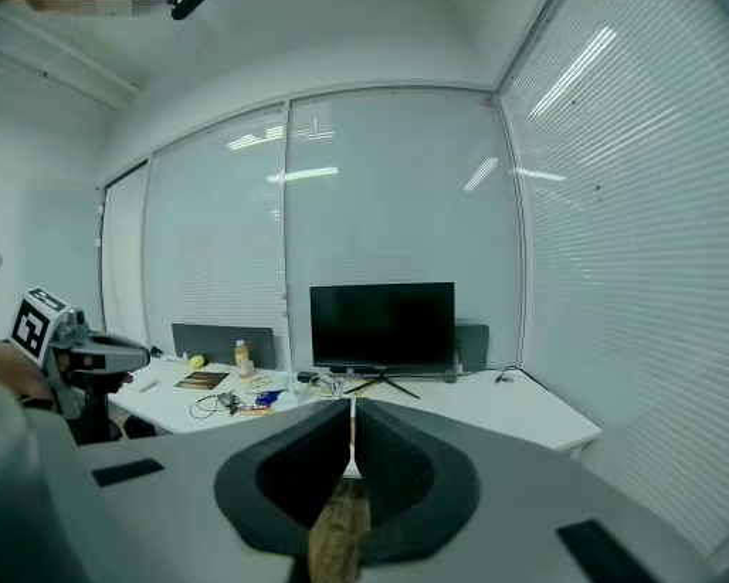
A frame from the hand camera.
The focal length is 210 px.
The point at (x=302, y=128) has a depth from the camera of 1064 millimetres.
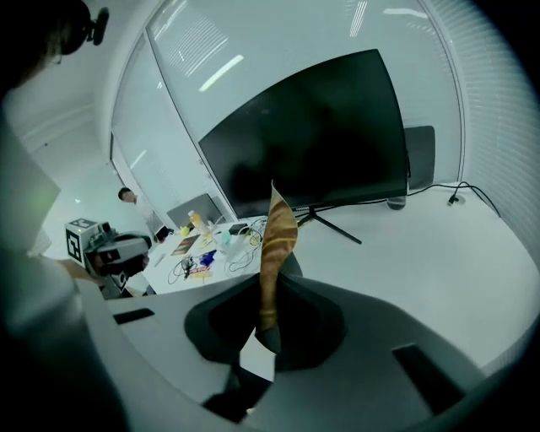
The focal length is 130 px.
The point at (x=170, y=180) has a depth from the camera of 838 millimetres.
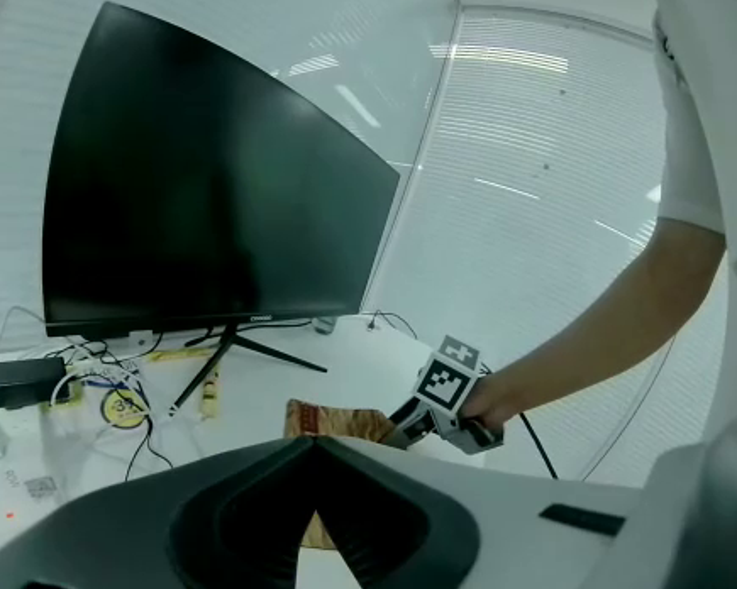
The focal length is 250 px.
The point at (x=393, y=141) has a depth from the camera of 878 millimetres.
